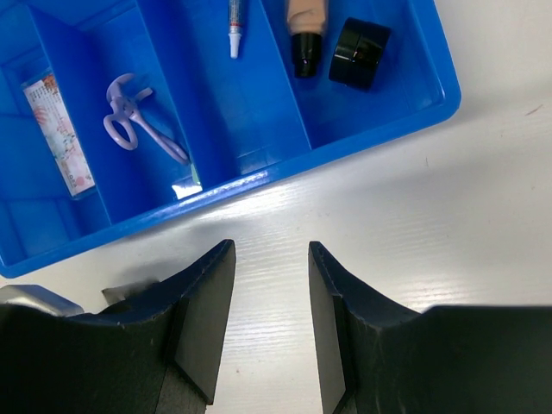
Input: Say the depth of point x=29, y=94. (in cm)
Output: 30.6 cm.
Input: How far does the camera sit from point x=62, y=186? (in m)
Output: 0.318 m.
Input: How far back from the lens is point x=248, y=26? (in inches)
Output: 11.1 in.
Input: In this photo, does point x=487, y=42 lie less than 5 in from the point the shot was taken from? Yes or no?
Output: No.
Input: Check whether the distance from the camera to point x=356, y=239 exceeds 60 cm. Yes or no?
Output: No.
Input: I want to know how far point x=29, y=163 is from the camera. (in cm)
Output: 29.6 cm.
